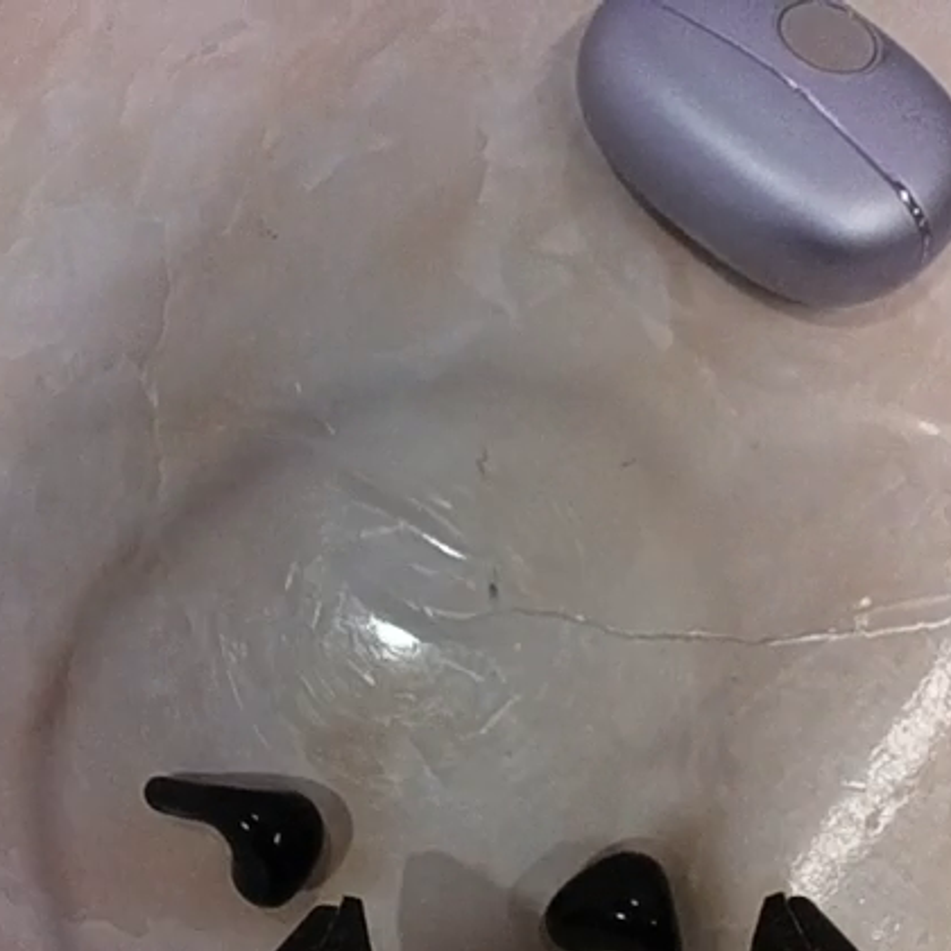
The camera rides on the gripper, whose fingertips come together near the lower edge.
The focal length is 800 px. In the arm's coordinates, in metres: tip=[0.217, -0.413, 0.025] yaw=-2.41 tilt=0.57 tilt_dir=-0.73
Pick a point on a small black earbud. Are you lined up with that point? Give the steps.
Small black earbud: at (617, 906)
Spot straight below the gripper: (565, 908)
Gap right in the picture ≈ 0.008 m
Gap up in the picture ≈ 0.001 m
Picture right, in the arm's axes = (cos(yaw), sin(yaw)) = (cos(-2.41), sin(-2.41)) = (-0.744, -0.668)
Picture up, in the arm's axes = (-sin(yaw), cos(yaw)) = (0.668, -0.744)
Move = gap right × picture right + gap up × picture up = 0.008 × (-0.744, -0.668) + 0.001 × (0.668, -0.744) = (-0.005, -0.006) m
New position = tip + move = (0.217, -0.413) + (-0.005, -0.006) = (0.212, -0.419) m
Length of the move = √((-0.005)² + (-0.006)²) = 0.008 m
Lined up (within 0.02 m)? 0.008 < 0.02, so yes
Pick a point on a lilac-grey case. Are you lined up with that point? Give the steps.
Lilac-grey case: at (823, 175)
Spot straight below the gripper: (565, 908)
Gap right in the picture ≈ 0.037 m
Gap up in the picture ≈ 0.098 m
Picture right, in the arm's axes = (cos(yaw), sin(yaw)) = (cos(-2.41), sin(-2.41)) = (-0.744, -0.668)
Picture up, in the arm's axes = (-sin(yaw), cos(yaw)) = (0.668, -0.744)
Move = gap right × picture right + gap up × picture up = 0.037 × (-0.744, -0.668) + 0.098 × (0.668, -0.744) = (0.038, -0.098) m
New position = tip + move = (0.217, -0.413) + (0.038, -0.098) = (0.255, -0.511) m
Length of the move = √(0.038² + (-0.098)²) = 0.105 m
Lined up (within 0.02 m)? 0.105 ≥ 0.02, so no
